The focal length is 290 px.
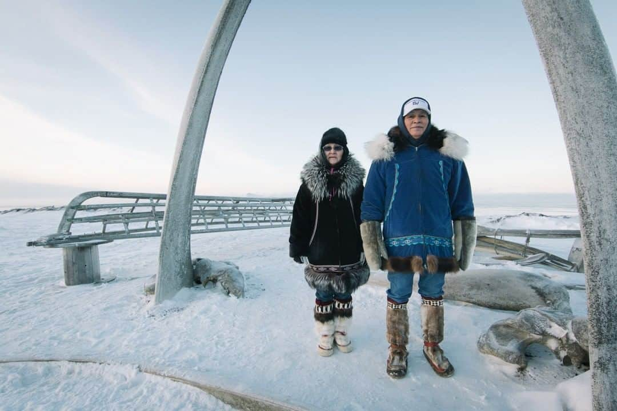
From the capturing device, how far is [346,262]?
2492mm

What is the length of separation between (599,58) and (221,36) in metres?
3.71

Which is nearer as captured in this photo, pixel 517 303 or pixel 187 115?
pixel 517 303

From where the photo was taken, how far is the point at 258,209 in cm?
1112

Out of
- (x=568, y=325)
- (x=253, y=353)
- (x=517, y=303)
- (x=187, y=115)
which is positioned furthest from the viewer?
(x=187, y=115)

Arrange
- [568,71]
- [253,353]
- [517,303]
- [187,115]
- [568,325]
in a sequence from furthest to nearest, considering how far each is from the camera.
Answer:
[187,115] > [517,303] > [253,353] > [568,325] > [568,71]

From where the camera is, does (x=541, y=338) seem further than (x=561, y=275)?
No

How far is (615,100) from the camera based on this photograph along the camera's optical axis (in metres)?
1.42

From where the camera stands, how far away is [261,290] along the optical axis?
417cm

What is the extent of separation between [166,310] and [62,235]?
289 cm

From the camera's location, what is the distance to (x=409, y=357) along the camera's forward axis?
2.37 meters

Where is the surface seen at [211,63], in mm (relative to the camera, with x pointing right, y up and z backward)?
(-1254, 1846, -3771)

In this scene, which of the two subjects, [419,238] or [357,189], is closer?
[419,238]

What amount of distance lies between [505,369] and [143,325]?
3.34 m

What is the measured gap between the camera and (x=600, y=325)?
1.46 metres

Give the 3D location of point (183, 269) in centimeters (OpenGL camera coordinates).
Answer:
(-171, -88, -398)

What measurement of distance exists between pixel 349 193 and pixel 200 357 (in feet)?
6.19

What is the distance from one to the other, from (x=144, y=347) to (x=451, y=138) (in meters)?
3.15

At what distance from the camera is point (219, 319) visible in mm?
3213

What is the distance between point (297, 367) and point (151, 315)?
2.02 m

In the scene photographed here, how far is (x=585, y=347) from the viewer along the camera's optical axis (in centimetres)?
192

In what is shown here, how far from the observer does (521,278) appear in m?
3.46

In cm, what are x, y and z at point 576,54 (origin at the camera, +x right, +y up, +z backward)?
(134, 75, -145)
